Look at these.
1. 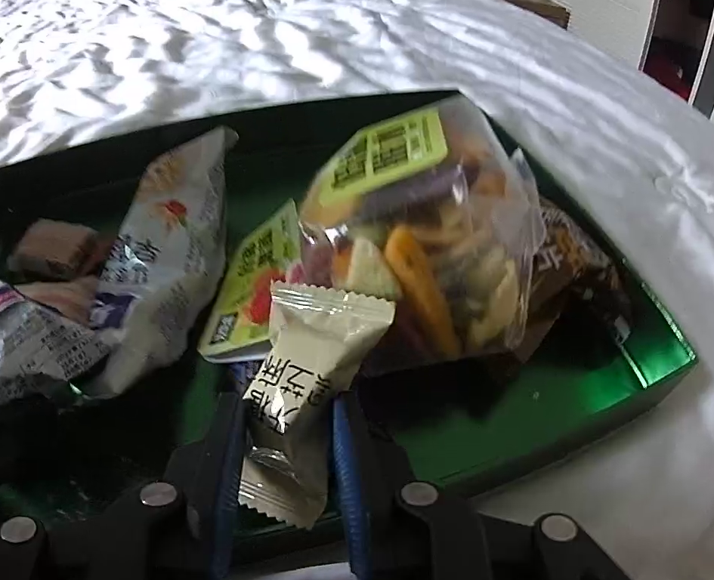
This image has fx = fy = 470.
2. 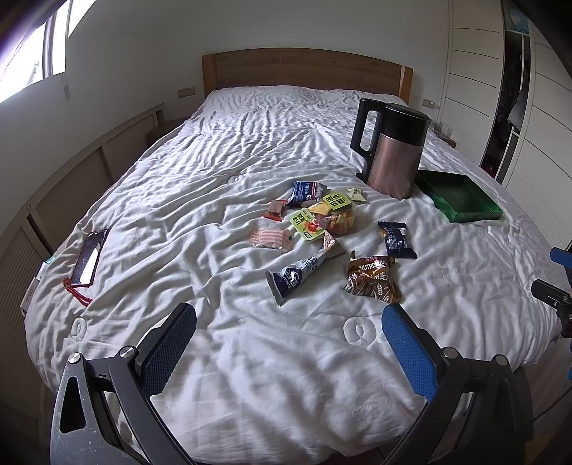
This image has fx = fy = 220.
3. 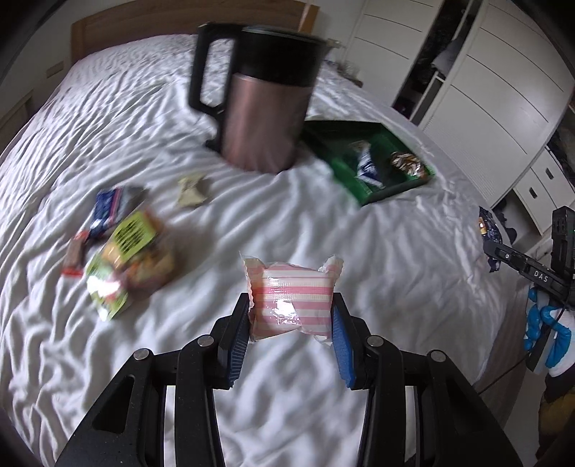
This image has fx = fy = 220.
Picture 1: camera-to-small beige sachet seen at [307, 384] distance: 11.5cm
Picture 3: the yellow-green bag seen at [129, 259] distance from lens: 16.0cm
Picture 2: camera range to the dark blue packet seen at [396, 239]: 36.5cm
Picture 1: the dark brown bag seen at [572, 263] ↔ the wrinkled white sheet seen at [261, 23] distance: 44.6cm
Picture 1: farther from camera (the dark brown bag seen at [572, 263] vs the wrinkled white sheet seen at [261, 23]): the wrinkled white sheet
